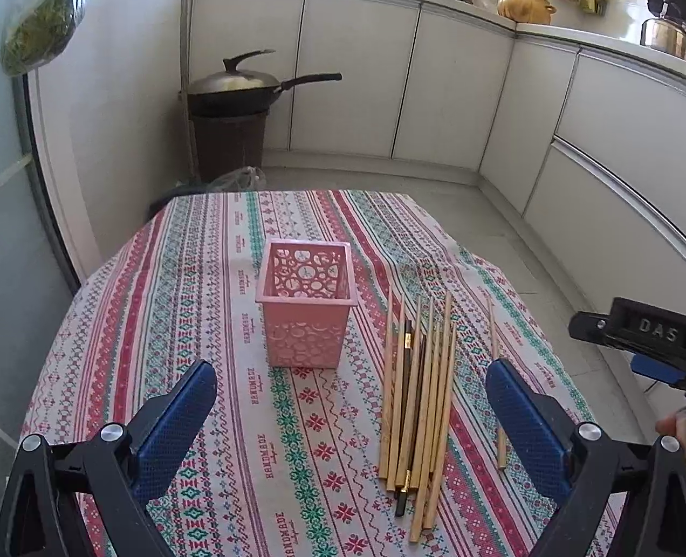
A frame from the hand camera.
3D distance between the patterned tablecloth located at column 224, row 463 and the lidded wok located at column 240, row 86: 0.879 meters
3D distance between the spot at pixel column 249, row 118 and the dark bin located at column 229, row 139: 0.088 meters
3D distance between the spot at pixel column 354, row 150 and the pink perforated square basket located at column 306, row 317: 1.107 meters
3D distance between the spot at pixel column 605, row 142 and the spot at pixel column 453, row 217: 0.615 meters
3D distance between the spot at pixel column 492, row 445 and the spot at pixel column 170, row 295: 0.385 meters
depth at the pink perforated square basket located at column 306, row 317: 0.260 meters
